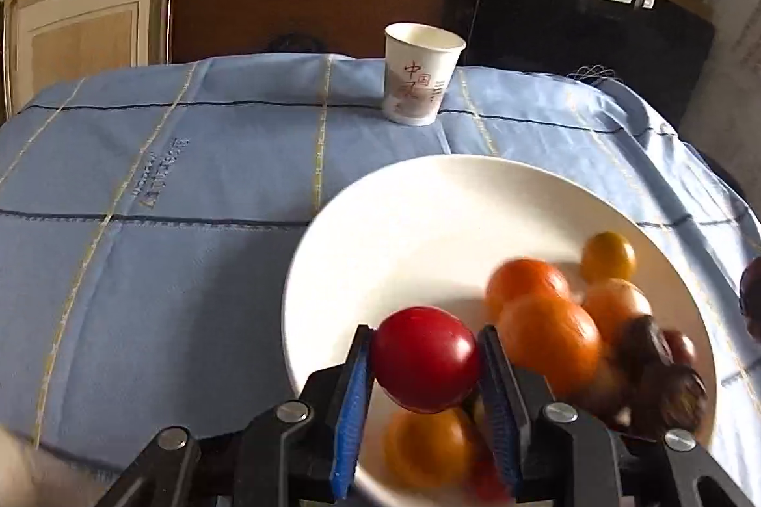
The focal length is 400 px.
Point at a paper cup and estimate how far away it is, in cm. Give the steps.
Pixel: (421, 73)
Edge pixels: (383, 73), (452, 75)
Span in pixels = √((452 - 383)² + (75 - 73)²) = 69 px
Actual span ≈ 6.1 cm
Distance from the camera = focal length · actual span / span in pixels = 400 · 6.1 / 69 = 35.4 cm
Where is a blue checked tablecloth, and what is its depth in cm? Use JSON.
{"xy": [125, 227], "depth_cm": 21.6}
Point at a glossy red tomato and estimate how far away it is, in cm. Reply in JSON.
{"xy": [425, 359], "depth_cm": 10.3}
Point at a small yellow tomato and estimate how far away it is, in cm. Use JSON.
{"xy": [608, 255], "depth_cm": 23.8}
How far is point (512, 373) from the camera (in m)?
0.093
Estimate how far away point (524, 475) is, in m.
0.065
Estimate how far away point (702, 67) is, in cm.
117.5
